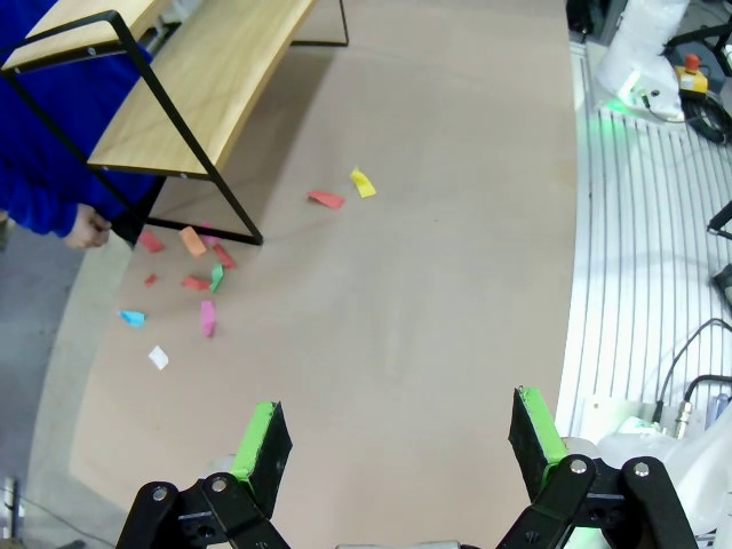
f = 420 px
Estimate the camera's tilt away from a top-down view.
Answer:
~22°
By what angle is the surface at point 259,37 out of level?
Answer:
~1°
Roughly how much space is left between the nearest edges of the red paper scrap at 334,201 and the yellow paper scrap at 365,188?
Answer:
~2.1 centimetres
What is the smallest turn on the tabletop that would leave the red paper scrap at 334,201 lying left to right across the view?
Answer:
~23°
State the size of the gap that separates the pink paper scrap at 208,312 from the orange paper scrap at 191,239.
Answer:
~6.6 centimetres
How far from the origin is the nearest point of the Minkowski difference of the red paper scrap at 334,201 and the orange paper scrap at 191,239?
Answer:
~15.6 centimetres
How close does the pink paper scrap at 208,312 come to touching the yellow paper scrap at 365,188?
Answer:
~23.7 centimetres
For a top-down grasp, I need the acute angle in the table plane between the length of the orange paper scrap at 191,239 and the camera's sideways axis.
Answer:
~52°
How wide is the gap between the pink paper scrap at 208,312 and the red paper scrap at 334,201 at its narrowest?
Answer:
~18.7 centimetres
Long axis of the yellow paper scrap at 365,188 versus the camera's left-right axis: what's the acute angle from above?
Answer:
~67°
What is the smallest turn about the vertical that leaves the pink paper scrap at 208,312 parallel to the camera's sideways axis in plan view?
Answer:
~86°
